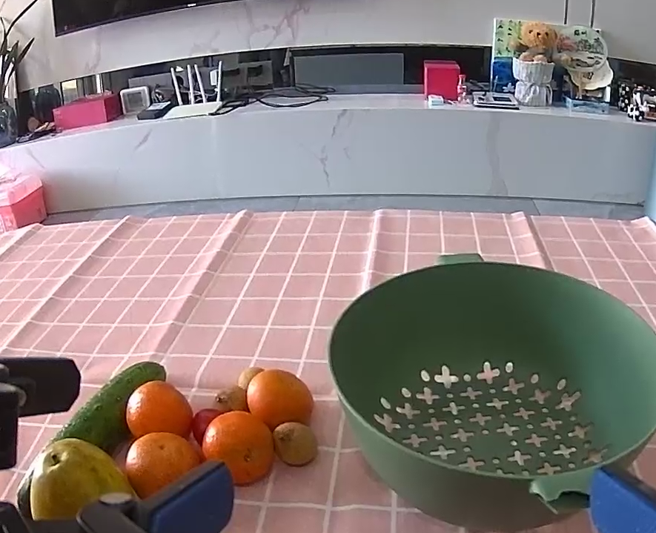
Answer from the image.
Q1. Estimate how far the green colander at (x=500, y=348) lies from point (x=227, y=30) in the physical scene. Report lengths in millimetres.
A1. Approximately 1849mm.

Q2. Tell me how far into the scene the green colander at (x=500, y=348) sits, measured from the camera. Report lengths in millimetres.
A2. Around 378mm.

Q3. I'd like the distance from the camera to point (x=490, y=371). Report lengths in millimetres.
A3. The depth is 380mm.

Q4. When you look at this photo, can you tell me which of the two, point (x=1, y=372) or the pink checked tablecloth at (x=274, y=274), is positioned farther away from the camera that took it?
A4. The more distant is the pink checked tablecloth at (x=274, y=274).

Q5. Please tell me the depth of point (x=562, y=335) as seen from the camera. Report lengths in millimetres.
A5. Its depth is about 351mm.

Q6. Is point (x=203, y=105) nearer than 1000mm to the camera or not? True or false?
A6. false

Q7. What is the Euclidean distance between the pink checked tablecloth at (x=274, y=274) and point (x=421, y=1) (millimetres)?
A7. 1560mm or so.

